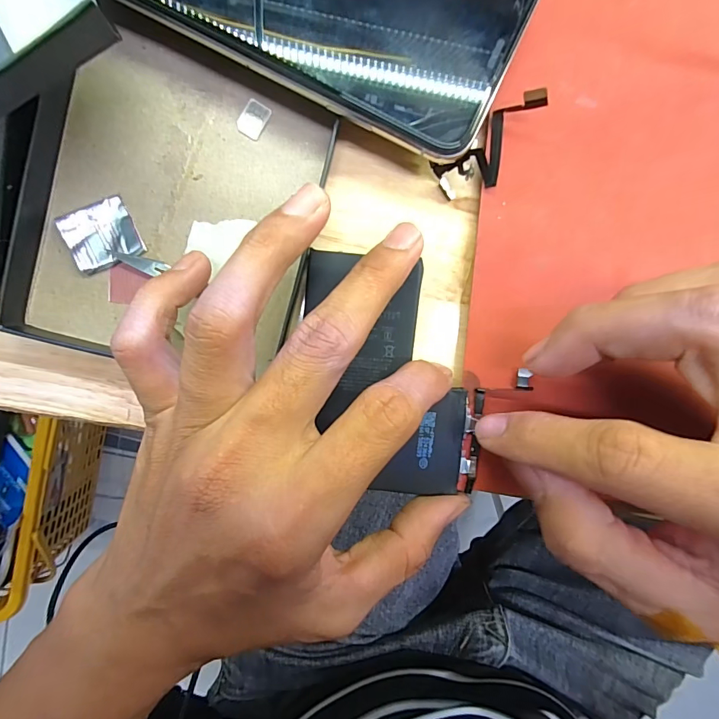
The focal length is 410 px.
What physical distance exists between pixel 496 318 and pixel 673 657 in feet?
1.269

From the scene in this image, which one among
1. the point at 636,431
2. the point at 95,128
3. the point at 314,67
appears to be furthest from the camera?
the point at 95,128

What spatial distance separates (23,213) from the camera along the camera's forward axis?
0.464ft

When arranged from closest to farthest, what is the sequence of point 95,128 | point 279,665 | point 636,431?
point 636,431
point 95,128
point 279,665

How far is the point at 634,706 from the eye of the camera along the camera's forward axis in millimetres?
348

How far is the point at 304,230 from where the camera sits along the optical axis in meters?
0.121

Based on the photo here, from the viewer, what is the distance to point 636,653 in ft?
1.133

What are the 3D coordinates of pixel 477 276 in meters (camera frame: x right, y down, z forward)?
(0.045, -0.032, 0.159)

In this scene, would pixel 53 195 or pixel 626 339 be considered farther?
pixel 53 195

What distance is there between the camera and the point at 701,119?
156mm

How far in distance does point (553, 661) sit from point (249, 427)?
0.356m

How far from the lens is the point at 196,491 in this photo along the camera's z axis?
114 millimetres

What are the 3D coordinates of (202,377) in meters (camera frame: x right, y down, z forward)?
(-0.044, 0.005, 0.116)

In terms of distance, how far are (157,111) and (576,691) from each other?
46.1 centimetres

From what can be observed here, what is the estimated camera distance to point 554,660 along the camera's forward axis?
32.9 cm

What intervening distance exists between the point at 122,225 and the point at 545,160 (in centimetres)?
16.0

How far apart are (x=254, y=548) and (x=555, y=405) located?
0.120 m

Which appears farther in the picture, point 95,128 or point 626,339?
point 95,128

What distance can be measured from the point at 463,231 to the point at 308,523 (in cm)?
12.1

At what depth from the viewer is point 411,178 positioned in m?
0.160

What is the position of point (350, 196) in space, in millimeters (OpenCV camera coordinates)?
(-3, -63, 160)

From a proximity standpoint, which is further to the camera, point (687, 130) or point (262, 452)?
point (687, 130)

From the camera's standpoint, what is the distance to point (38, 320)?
15.6 centimetres
